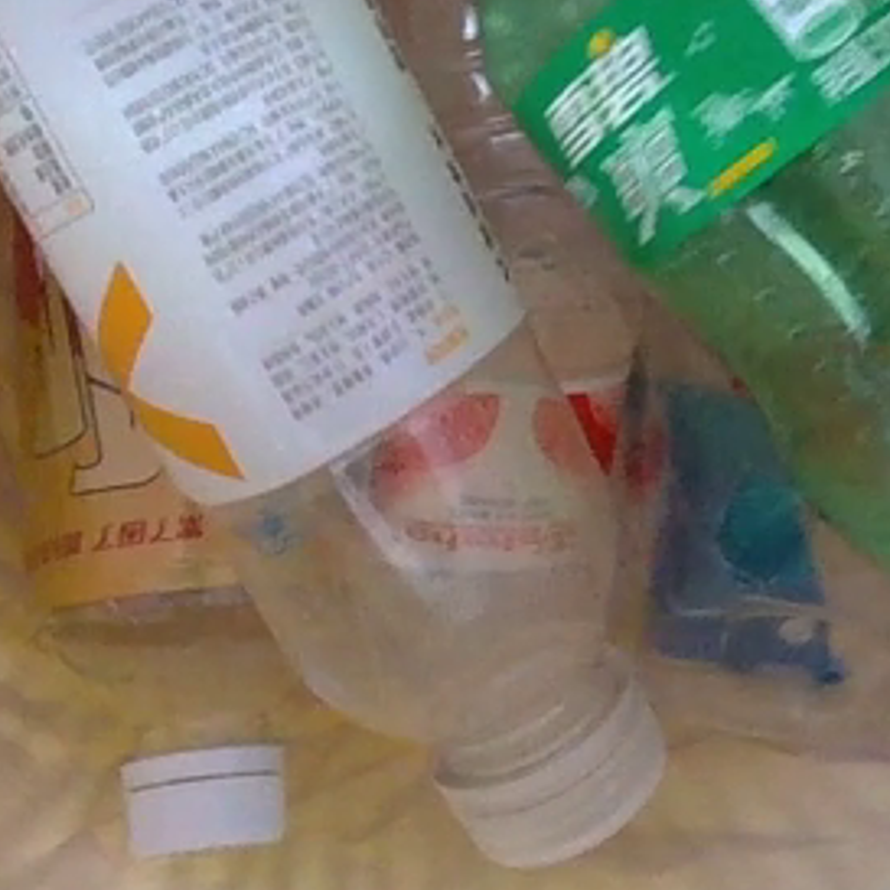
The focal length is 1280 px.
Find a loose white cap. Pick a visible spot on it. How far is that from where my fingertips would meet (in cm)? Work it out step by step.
Where the fingertips would meet: at (544, 793), depth ≈ 9.3 cm
Loose white cap: at (203, 793), depth ≈ 23.4 cm
Ahead = object depth - fingertip depth = 23.4 - 9.3 = 14.1 cm
Right of the fingertips ≈ -6.0 cm
Down from the fingertips ≈ 5.6 cm
Total distance = sqrt(ahead^2 + right^2 + down^2) = sqrt(14.1^2 + (-6.0)^2 + 5.6^2) = 16.3 cm
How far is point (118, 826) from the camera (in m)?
0.245
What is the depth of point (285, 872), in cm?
24.6
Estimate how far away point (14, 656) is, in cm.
26.2
